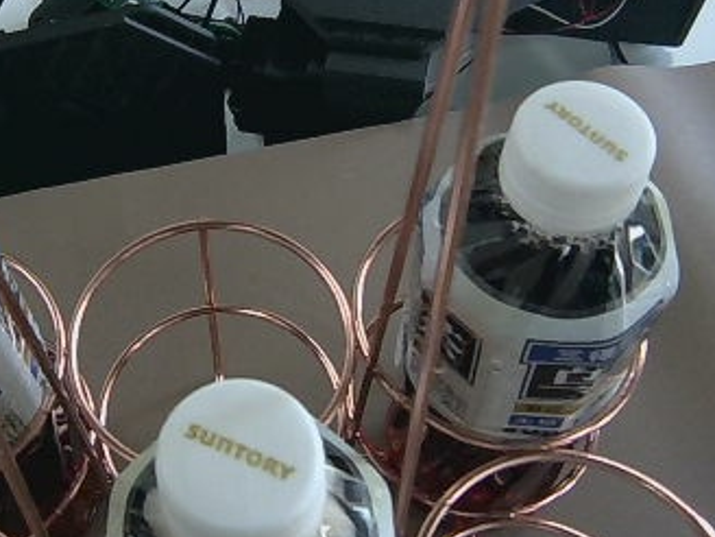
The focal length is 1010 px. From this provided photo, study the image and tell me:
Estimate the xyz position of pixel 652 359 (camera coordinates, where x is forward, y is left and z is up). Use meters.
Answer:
(0.440, -0.120, -0.037)

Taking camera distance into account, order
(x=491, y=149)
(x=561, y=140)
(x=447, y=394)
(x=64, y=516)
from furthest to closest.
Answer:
(x=64, y=516), (x=447, y=394), (x=491, y=149), (x=561, y=140)

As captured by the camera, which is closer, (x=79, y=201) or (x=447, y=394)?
(x=447, y=394)

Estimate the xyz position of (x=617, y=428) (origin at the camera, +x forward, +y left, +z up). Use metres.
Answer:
(0.423, -0.102, -0.063)

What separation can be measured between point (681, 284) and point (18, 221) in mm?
296

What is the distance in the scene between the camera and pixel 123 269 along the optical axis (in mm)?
444

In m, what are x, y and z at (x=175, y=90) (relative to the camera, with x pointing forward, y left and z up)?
(0.513, 0.093, 0.092)

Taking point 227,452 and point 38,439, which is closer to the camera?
point 227,452

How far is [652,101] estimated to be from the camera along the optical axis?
513mm

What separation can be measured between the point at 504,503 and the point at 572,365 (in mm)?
113

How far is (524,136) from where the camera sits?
229mm

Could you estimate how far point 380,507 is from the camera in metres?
0.214

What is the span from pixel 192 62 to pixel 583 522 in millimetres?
277

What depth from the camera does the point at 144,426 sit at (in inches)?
16.05

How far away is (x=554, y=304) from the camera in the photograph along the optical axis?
24.6cm

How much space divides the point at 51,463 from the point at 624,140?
0.197 m

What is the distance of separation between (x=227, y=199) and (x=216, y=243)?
2.4 centimetres

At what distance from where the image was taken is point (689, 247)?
0.470 meters

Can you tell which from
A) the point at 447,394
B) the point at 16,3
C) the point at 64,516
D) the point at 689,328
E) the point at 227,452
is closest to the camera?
the point at 227,452

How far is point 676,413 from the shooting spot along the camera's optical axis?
0.428 m

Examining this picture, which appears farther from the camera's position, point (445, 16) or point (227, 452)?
point (445, 16)

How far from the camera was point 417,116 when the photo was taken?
505 millimetres
